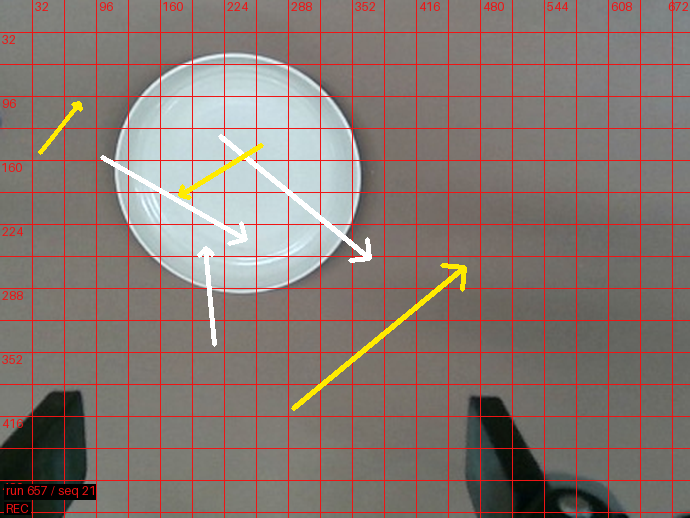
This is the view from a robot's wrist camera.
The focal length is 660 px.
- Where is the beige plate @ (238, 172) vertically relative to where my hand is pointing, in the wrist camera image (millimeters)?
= up 15
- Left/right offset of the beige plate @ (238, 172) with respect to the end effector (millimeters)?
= left 58
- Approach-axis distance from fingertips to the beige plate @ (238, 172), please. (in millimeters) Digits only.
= 390
